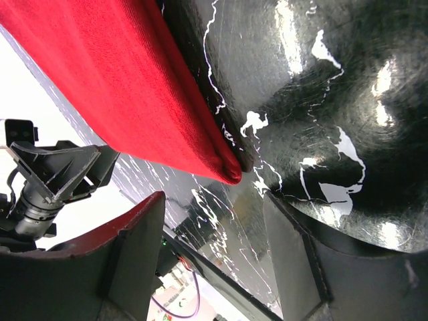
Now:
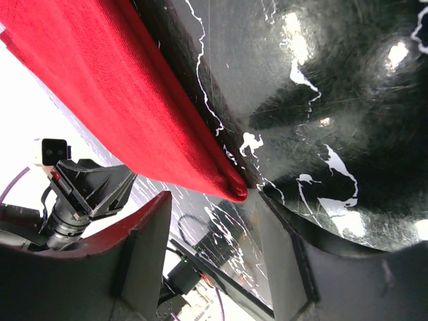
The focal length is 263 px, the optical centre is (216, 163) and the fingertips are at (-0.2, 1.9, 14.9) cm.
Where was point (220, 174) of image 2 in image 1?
[216, 154]
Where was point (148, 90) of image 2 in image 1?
[148, 59]
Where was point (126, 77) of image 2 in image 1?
[124, 43]
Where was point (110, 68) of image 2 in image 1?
[106, 32]
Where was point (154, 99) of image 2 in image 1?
[154, 69]
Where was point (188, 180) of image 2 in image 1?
[180, 160]
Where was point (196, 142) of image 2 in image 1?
[194, 120]
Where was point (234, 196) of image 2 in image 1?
[228, 179]
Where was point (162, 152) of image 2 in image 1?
[154, 129]
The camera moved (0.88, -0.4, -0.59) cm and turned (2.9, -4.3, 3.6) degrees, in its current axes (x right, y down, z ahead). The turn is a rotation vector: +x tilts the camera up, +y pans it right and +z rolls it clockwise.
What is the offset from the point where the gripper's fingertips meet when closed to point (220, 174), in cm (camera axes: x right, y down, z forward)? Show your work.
Match in image 1: (216, 154)
Lens distortion: small
Without the rotation = (216, 154) rotated by (-2.9, 4.3, -3.6) degrees = (236, 167)
Shift in x = 236 - 220 = 16 px
Pixels from centre = 236 - 216 = 20 px
Depth = (focal length * move right - pixels from centre * move ahead) / shift = (263 * 0.88 - 20 * (-0.59)) / 16 = (231.44 - (-11.8)) / 16 = 243.24 / 16 = 15.2 cm
Right of the camera = (x - centre x) * depth / focal length = (220 - 216) * 15.2 / 263 = 0.2 cm
Down from the camera = (y - centre y) * depth / focal length = (174 - 163) * 15.2 / 263 = 0.6 cm
From the fingertips = (right, down, depth) - fingertips = (0.2, 0.6, 15.2) - (-0.2, 1.9, 14.9) = (0.4, -1.3, 0.3) cm
Between the fingers? maybe
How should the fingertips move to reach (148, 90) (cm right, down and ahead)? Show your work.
Match in image 1: (148, 59)
Lens distortion: small
Without the rotation = (148, 59) rotated by (-2.9, 4.3, -3.6) degrees = (164, 79)
Shift in x = 164 - 148 = 16 px
Pixels from centre = 164 - 216 = -52 px
Depth = (focal length * move right - pixels from centre * move ahead) / shift = (263 * 0.88 - (-52) * (-0.59)) / 16 = (231.44 - 30.68) / 16 = 200.76 / 16 = 12.5 cm
Right of the camera = (x - centre x) * depth / focal length = (148 - 216) * 12.5 / 263 = -3.2 cm
Down from the camera = (y - centre y) * depth / focal length = (90 - 163) * 12.5 / 263 = -3.5 cm
From the fingertips = (right, down, depth) - fingertips = (-3.2, -3.5, 12.5) - (-0.2, 1.9, 14.9) = (-3.0, -5.4, -2.4) cm
Between the fingers? no
